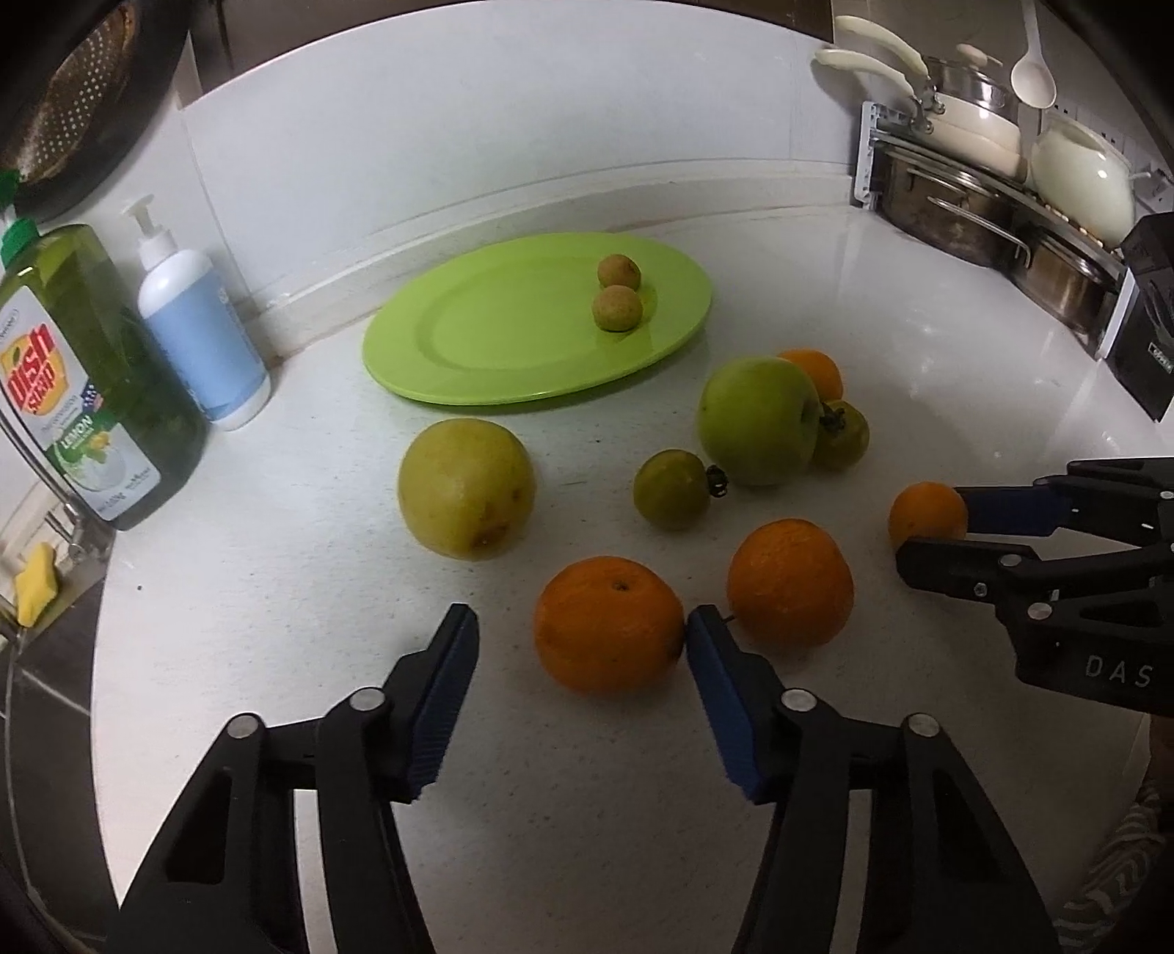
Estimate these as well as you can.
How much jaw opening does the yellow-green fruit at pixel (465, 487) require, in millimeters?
46 millimeters wide.
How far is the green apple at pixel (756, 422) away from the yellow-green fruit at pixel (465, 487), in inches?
The distance is about 3.8 inches.
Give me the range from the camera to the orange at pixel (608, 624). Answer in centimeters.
I'd say 10.9 centimeters.
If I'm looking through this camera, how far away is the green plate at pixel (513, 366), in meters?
Depth: 0.231 meters.
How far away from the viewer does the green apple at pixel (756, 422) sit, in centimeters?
About 14.2 centimeters from the camera.
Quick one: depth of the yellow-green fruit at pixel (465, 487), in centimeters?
That's 13.4 centimeters.
